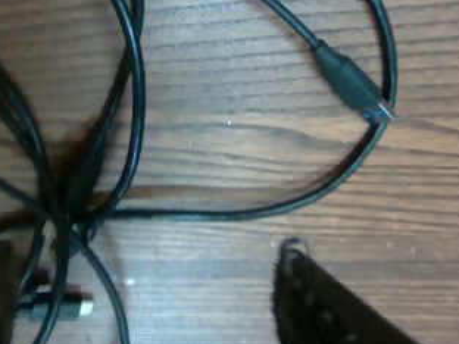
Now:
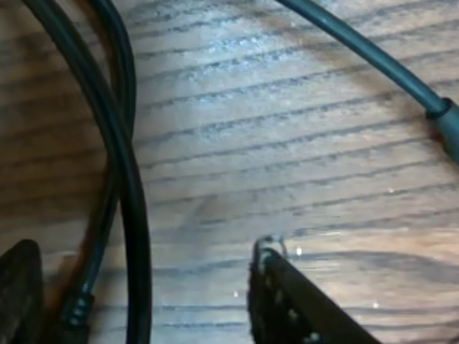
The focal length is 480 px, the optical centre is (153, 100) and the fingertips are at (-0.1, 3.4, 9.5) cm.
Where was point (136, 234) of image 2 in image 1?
[138, 101]
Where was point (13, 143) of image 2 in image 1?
[67, 43]
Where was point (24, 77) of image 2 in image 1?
[77, 3]
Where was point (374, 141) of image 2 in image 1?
[281, 62]
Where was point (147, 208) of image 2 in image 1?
[146, 87]
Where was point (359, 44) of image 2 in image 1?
[273, 3]
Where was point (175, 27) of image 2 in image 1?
out of view
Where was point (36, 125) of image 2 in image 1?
[81, 33]
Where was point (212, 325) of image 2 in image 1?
[174, 160]
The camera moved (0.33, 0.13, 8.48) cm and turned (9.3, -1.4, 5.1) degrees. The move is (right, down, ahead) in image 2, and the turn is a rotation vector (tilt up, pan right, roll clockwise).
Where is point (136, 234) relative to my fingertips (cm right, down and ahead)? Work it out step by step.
Same point in image 1: (138, 101)
Lens distortion: small
Corrected for the turn = (138, 101) rotated by (-9.3, 1.4, -5.1) degrees = (153, 180)
Disparity in y = 180 - 234 = -54 px
Pixels from centre = 180 - 100 = 80 px
Depth = (focal length × move down - pixels from centre × move ahead) / disparity = (480 × 0.13 - 80 × 8.48) / (-54) = (62.4 - 678.4) / (-54) = -616 / (-54) = 11.4 cm
Right of the camera = (x - centre x) × depth / focal length = (136 - 153) × 11.4 / 480 = -0.4 cm
Down from the camera = (y - centre y) × depth / focal length = (234 - 100) × 11.4 / 480 = 3.2 cm
From the fingertips = (right, down, depth) - fingertips = (-0.4, 3.2, 11.4) - (-0.1, 3.4, 9.5) = (-0.3, -0.2, 1.9) cm
Would the fingertips close on that exact spot? no
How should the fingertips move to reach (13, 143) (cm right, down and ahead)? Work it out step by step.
Same point in image 1: (67, 43)
Lens distortion: small
Corrected for the turn = (67, 43) rotated by (-9.3, 1.4, -5.1) degrees = (78, 128)
Disparity in x = 78 - 13 = 65 px
Pixels from centre = 78 - 153 = -75 px
Depth = (focal length × move right - pixels from centre × move ahead) / disparity = (480 × 0.33 - (-75) × 8.48) / 65 = (158.4 - (-636)) / 65 = 794.4 / 65 = 12.2 cm
Right of the camera = (x - centre x) × depth / focal length = (13 - 153) × 12.2 / 480 = -3.6 cm
Down from the camera = (y - centre y) × depth / focal length = (143 - 100) × 12.2 / 480 = 1.1 cm
From the fingertips = (right, down, depth) - fingertips = (-3.6, 1.1, 12.2) - (-0.1, 3.4, 9.5) = (-3.5, -2.3, 2.7) cm
Would the fingertips close on that exact spot? no
